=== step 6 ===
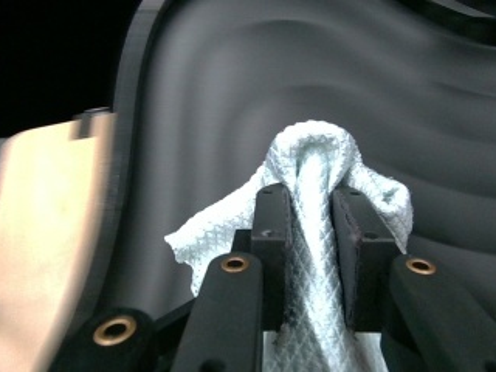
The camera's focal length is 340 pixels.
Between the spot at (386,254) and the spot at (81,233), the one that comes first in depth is the spot at (386,254).
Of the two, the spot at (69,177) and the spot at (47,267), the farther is the spot at (69,177).
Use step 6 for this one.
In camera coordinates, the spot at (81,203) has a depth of 34.8 cm.
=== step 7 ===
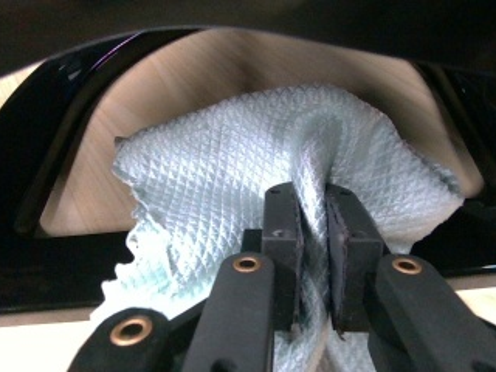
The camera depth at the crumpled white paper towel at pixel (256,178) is 10.1 cm.
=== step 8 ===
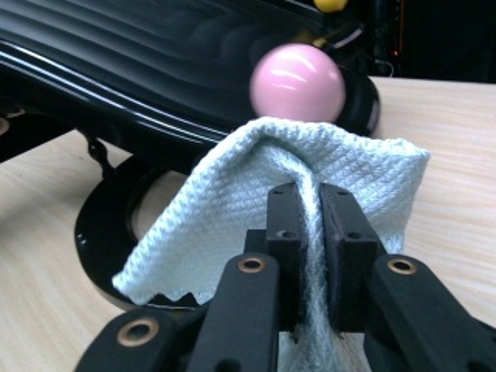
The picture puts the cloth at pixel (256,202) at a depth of 10.9 cm.
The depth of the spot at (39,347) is 21.6 cm.
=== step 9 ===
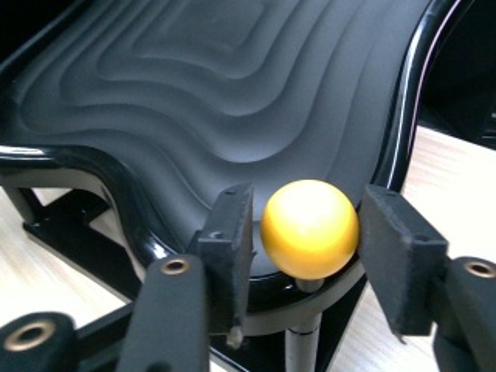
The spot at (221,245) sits 6.9 cm from the camera.
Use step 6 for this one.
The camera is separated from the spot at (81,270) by 30.2 cm.
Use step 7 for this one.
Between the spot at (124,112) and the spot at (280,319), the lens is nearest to the spot at (280,319).
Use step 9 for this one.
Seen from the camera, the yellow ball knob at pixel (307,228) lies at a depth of 8.4 cm.
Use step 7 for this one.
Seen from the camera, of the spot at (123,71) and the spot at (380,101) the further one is the spot at (123,71).
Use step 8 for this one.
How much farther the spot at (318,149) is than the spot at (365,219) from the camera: 2.3 cm.
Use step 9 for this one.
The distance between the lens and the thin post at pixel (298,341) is 12.2 cm.
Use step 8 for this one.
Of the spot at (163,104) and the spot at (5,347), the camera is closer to the spot at (163,104).
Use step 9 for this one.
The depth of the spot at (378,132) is 14.6 cm.
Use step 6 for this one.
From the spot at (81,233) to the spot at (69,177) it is 7.8 cm.
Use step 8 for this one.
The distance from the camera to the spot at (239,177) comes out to 10.5 cm.
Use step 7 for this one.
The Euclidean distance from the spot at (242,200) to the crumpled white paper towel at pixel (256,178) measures 0.8 cm.
